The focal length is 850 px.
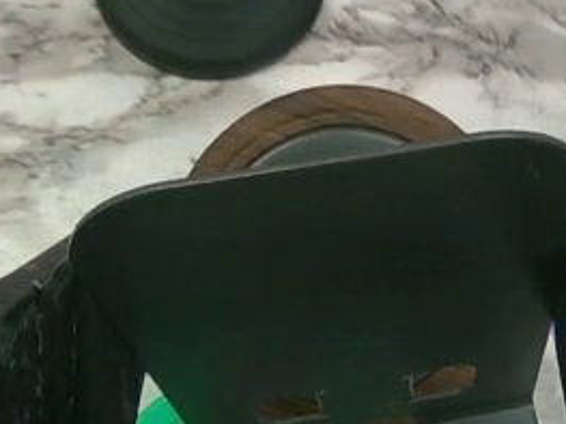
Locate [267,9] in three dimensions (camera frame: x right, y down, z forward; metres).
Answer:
(-0.007, -0.094, 0.388)

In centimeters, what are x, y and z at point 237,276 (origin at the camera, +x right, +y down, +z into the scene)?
(-0.6, 0.9, 12.3)

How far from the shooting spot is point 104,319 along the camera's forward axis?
0.410ft

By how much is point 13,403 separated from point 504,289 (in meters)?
0.07

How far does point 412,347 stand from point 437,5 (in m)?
0.30

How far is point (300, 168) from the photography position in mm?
104

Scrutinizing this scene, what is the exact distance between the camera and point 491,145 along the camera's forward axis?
10.2 cm

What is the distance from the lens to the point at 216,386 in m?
0.15

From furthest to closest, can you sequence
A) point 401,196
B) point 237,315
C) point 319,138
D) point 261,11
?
point 261,11 → point 319,138 → point 237,315 → point 401,196

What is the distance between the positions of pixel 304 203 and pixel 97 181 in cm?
29.1

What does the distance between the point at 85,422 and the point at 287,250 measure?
0.113 feet

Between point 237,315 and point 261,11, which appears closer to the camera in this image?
point 237,315

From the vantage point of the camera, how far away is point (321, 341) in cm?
14.0

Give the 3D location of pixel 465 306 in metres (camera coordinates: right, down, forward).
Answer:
(0.029, 0.015, 0.134)

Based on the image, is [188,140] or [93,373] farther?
[188,140]

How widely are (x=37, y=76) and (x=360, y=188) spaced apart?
1.043 ft

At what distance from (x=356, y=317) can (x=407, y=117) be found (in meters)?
0.04

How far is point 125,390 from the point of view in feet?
0.44

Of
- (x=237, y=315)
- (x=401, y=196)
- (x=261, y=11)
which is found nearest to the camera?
(x=401, y=196)

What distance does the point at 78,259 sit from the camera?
0.381 feet

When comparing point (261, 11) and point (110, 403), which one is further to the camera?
point (261, 11)

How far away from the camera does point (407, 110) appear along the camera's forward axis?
154 millimetres

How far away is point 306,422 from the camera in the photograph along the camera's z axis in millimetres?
167
